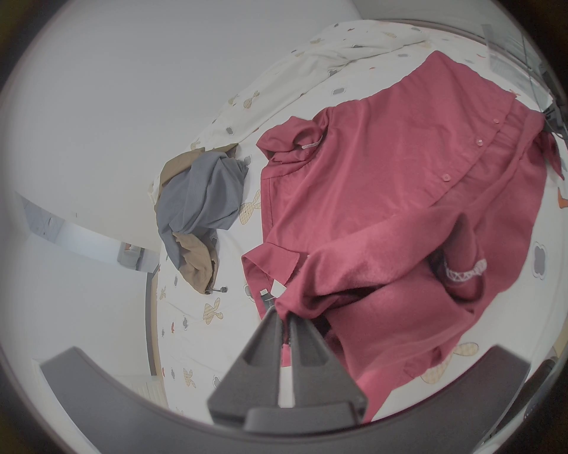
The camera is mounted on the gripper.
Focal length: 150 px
Q1. Which is further off, the spot at pixel x=306, y=240 or the spot at pixel x=307, y=117?
A1. The spot at pixel x=307, y=117, by depth.

Q2. Compared with the spot at pixel x=160, y=222, is the spot at pixel x=330, y=123 farther from the camera? (Y/N)
A2. N

Q3. The spot at pixel x=193, y=208 — depth?
A3. Its depth is about 319 mm.

Q4. Depth to the spot at pixel x=206, y=270, please.
A4. About 359 mm.

Q5. What's the distance to the spot at pixel x=211, y=102 from the camera position?
A5. The spot at pixel x=211, y=102 sits about 703 mm away.

